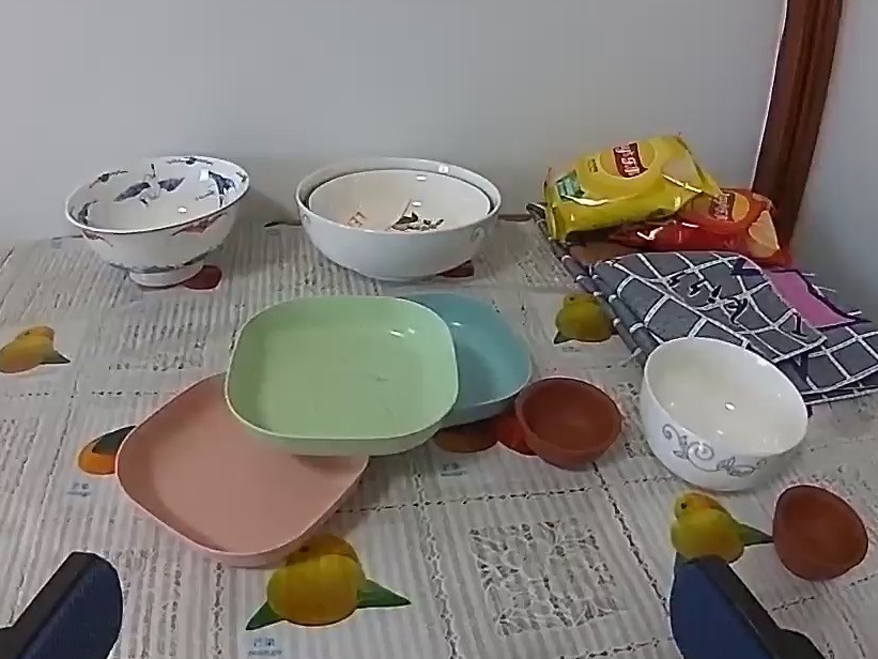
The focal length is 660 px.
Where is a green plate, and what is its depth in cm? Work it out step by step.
Pixel: (345, 373)
Edges: (227, 375), (457, 375)
Size in the image = 457 - 227 = 230 px
Physical size ≈ 14.7 cm
Distance = focal length · physical size / size in the image = 660 · 14.7 / 230 = 42.2 cm
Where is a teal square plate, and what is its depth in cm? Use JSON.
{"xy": [494, 364], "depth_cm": 50.5}
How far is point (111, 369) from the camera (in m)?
0.491
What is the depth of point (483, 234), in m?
0.586
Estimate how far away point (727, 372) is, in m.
0.447
